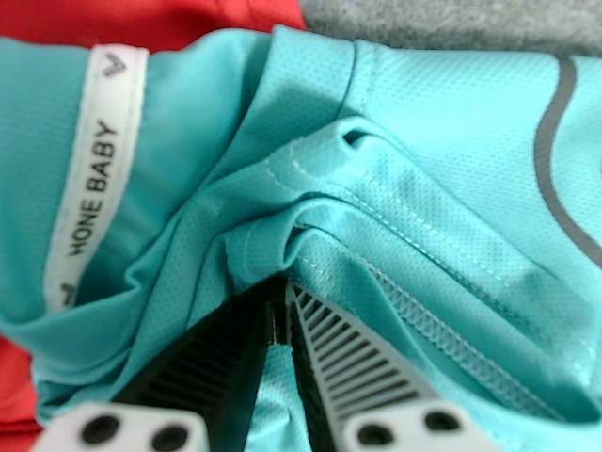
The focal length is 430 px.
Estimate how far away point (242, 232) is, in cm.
11.9
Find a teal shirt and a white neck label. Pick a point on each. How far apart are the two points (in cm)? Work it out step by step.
Teal shirt: pixel (420, 185), depth: about 12.1 cm
White neck label: pixel (116, 75), depth: about 9.9 cm
Gap across the image: about 8.0 cm
Depth gap = 12.1 - 9.9 = 2.2 cm
Straight-line distance = sqrt(gap across the image^2 + depth gap^2) = sqrt(8.0^2 + 2.2^2) = 8.3 cm
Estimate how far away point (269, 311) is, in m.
0.116
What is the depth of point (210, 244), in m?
0.121
